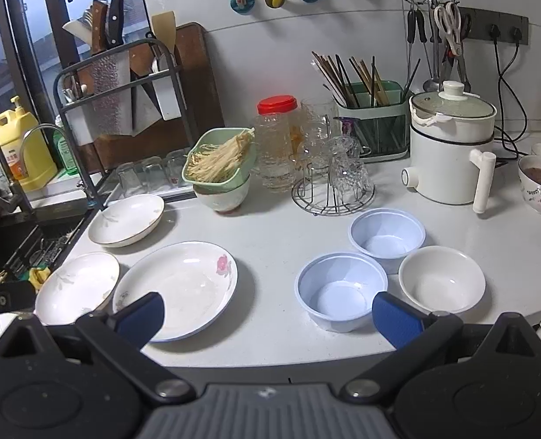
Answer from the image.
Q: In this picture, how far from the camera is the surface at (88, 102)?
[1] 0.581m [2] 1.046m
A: [1]
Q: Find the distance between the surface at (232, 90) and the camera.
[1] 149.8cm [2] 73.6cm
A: [2]
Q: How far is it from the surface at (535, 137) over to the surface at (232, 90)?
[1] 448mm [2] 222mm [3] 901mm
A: [3]
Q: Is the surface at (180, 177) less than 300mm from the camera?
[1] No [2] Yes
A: [1]
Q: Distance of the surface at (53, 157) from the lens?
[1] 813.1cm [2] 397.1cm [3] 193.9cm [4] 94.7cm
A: [4]
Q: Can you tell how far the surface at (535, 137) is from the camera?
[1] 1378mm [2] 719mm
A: [2]
